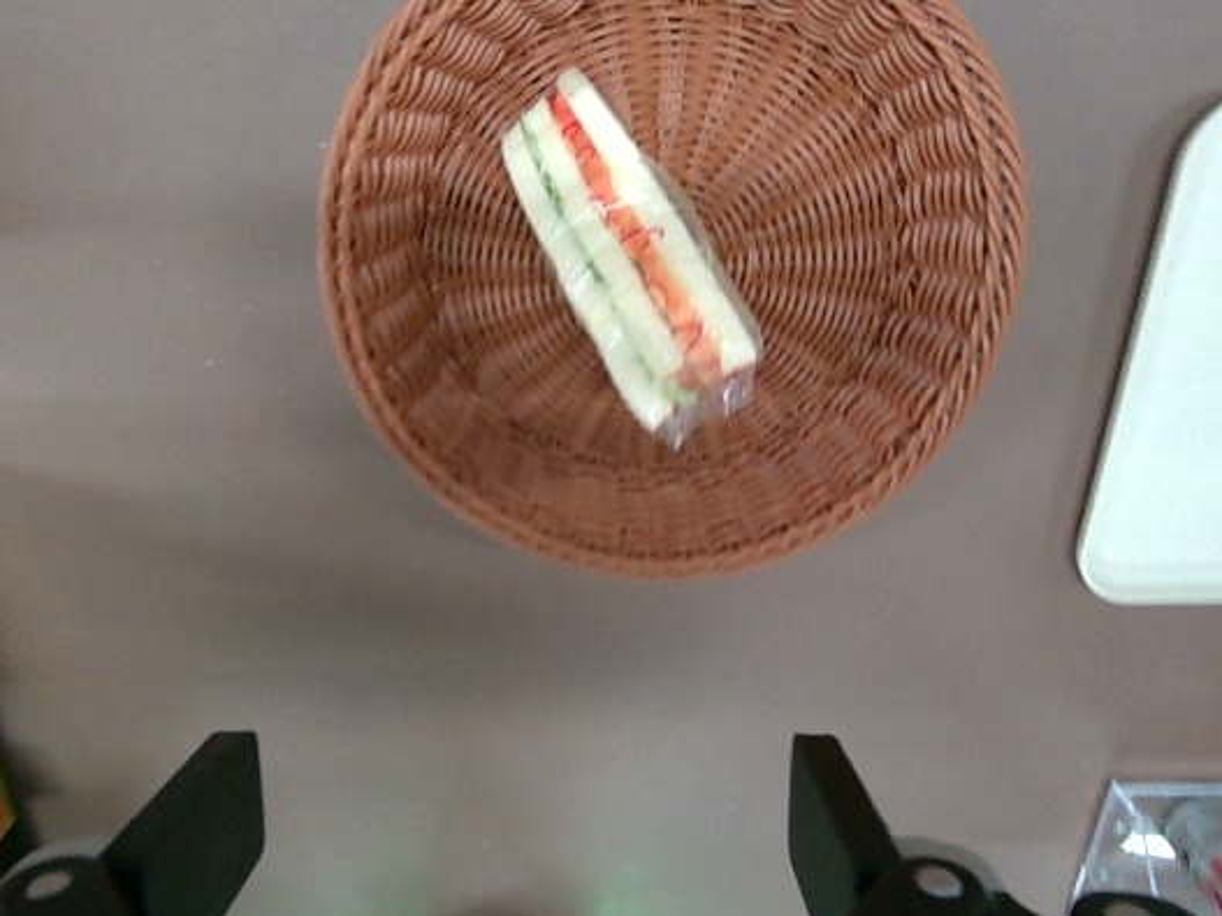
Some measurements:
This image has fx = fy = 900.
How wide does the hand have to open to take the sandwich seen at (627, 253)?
Approximately 0.055 meters.
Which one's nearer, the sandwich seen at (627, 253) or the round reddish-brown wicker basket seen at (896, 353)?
The sandwich is in front.
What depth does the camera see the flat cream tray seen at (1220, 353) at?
Estimated at 0.446 meters.
